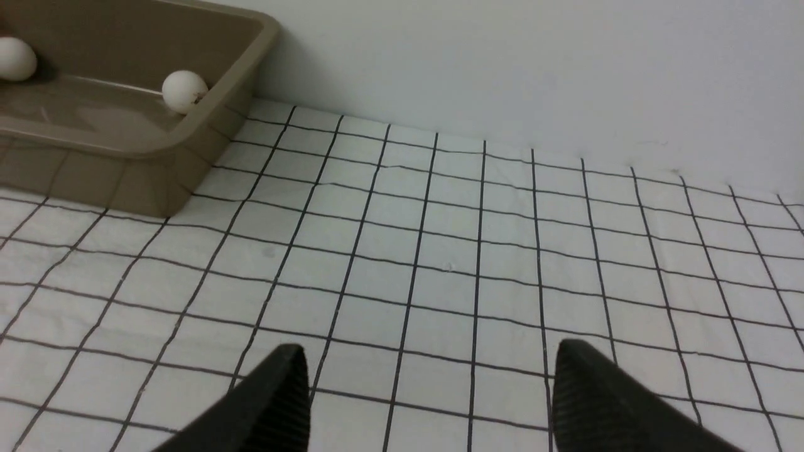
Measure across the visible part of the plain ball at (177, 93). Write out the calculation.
Physical size ≈ 4.1 cm
Edge pixels: (167, 105), (197, 74)
Size in the image = √((197 − 167)² + (105 − 74)²) = 43 px
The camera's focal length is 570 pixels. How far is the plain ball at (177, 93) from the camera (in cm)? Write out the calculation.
Distance = focal length × physical size / size in the image = 570 × 4.1 / 43 = 54.3 cm
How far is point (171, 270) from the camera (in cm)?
40.7
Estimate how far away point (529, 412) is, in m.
0.355
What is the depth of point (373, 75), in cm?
55.1
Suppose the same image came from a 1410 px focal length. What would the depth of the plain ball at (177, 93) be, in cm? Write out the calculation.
Distance = focal length × physical size / size in the image = 1410 × 4.1 / 43 = 134.4 cm
